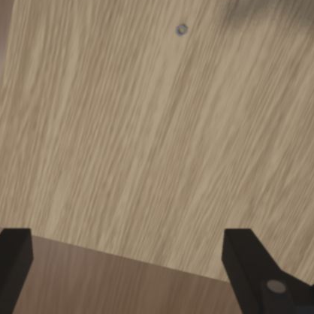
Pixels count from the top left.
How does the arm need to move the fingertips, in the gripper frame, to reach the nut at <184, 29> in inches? Right by 2.3 inches, up by 2.5 inches, forward by 10.5 inches.
